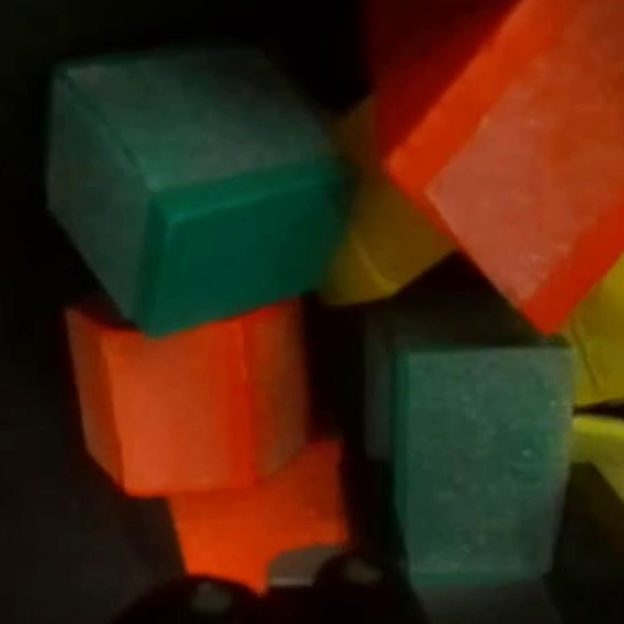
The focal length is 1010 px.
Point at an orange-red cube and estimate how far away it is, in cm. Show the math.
Location: (194, 395)
Edge pixels: (79, 402), (306, 383)
Span in the image = √((306 − 79)² + (402 − 383)²) = 228 px
Actual span ≈ 3.7 cm
Distance = focal length × actual span ÷ span in the image = 1010 × 3.7 ÷ 228 = 16.4 cm
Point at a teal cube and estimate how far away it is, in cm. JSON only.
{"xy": [199, 176], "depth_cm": 13.2}
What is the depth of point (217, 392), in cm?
15.5
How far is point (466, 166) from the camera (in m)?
0.132
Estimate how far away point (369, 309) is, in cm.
17.5
